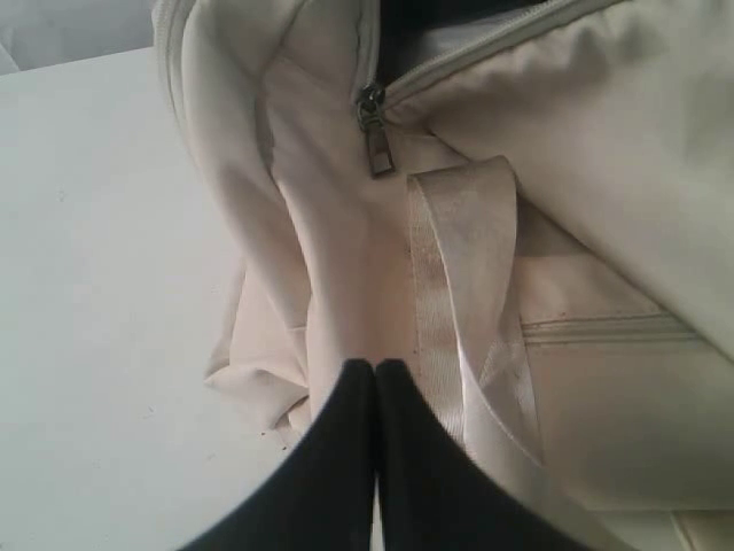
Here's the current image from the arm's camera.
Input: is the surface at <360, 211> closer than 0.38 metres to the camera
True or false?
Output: True.
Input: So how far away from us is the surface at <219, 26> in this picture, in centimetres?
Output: 19.9 centimetres.
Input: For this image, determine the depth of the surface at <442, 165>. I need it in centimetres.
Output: 24.2 centimetres.
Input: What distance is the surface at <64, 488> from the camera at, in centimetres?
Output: 26.4 centimetres.
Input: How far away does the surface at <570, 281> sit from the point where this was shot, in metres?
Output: 0.207 metres.
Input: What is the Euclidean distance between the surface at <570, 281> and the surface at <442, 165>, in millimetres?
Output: 73 millimetres.
